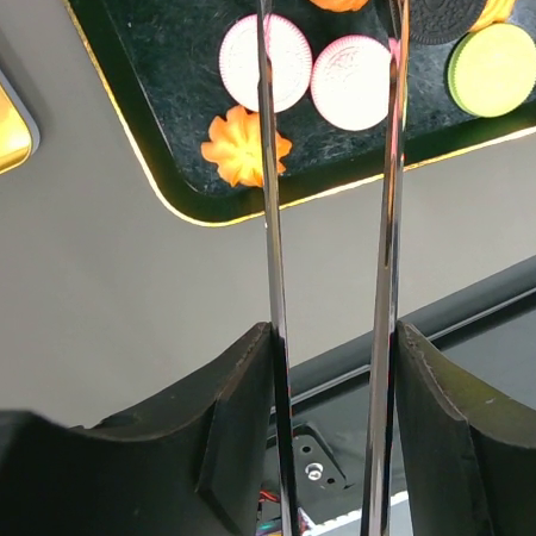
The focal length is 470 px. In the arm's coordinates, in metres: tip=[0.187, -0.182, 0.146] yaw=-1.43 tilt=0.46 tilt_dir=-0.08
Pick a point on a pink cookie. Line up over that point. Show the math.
Pink cookie: pixel (350, 82)
Where the gripper would land: (310, 210)
Error right in the image: about 0.021 m
Error up in the image: about 0.071 m
Image right, in the arm's axes = (cos(yaw), sin(yaw)) = (cos(-1.43), sin(-1.43)) = (0.140, -0.990)
Image up, in the arm's axes = (-sin(yaw), cos(yaw)) = (0.990, 0.140)
Move = error right * image right + error up * image up = 0.021 * (0.140, -0.990) + 0.071 * (0.990, 0.140) = (0.073, -0.011) m
New position = tip + move = (0.187, -0.182) + (0.073, -0.011) = (0.260, -0.193) m
Length of the move = sqrt(0.073^2 + (-0.011)^2) = 0.074 m
Lined up before moving (within 0.02 m)? 0.074 >= 0.02, so no
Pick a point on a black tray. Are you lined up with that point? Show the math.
Black tray: pixel (181, 192)
Where the gripper would land: (310, 210)
Error right in the image: about -0.070 m
Error up in the image: about 0.017 m
Image right, in the arm's axes = (cos(yaw), sin(yaw)) = (cos(-1.43), sin(-1.43)) = (0.140, -0.990)
Image up, in the arm's axes = (-sin(yaw), cos(yaw)) = (0.990, 0.140)
Move = error right * image right + error up * image up = -0.070 * (0.140, -0.990) + 0.017 * (0.990, 0.140) = (0.007, 0.072) m
New position = tip + move = (0.187, -0.182) + (0.007, 0.072) = (0.194, -0.110) m
Length of the move = sqrt(0.007^2 + 0.072^2) = 0.072 m
Lined up (within 0.02 m)? 0.072 >= 0.02, so no
